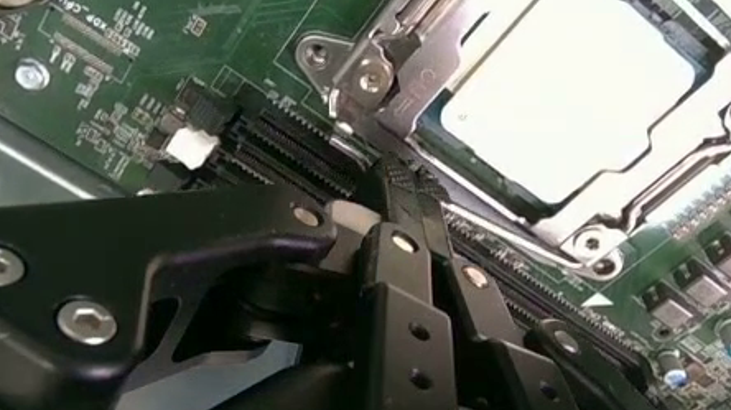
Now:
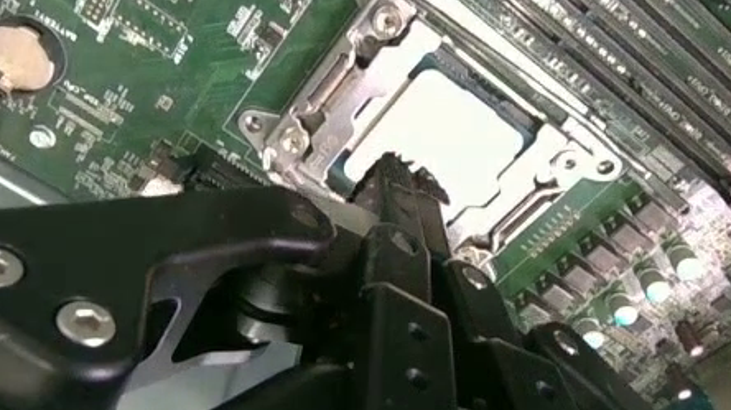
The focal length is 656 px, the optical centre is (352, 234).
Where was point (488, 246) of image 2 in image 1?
[620, 224]
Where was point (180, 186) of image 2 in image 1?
[215, 140]
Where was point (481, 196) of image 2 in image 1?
[622, 157]
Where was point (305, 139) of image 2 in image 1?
[388, 75]
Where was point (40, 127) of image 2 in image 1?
[29, 61]
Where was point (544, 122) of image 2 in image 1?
[725, 51]
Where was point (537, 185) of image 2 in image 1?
[701, 141]
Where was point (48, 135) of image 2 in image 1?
[40, 73]
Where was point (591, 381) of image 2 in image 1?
on the gripper
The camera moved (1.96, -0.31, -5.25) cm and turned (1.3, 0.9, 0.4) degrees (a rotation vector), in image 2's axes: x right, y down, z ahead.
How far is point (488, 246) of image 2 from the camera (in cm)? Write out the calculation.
Match in image 1: (620, 224)
Lens distortion: small
With the camera's turn undone = (620, 224) rotated by (-1.3, -0.9, -0.4) degrees = (608, 237)
Disparity in x = 608 − 488 = 120 px
Pixels from centre = 608 − 352 = 256 px
Depth = (focal length × move right − pixels from centre × move ahead) ÷ disparity = (656 × 1.96 − 256 × (-5.25)) ÷ 120 = (1285.76 − (-1344)) ÷ 120 = 2629.76 ÷ 120 = 21.9 cm
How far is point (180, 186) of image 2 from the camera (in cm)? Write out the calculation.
Match in image 1: (215, 140)
Lens distortion: small
With the camera's turn undone = (215, 140) rotated by (-1.3, -0.9, -0.4) degrees = (204, 156)
Disparity in y = 156 − 186 = -30 px
Pixels from centre = 156 − 234 = -78 px
Depth = (focal length × move down − pixels from centre × move ahead) ÷ disparity = (656 × (-0.31) − (-78) × (-5.25)) ÷ (-30) = (-203.36 − 409.5) ÷ (-30) = -612.86 ÷ (-30) = 20.4 cm
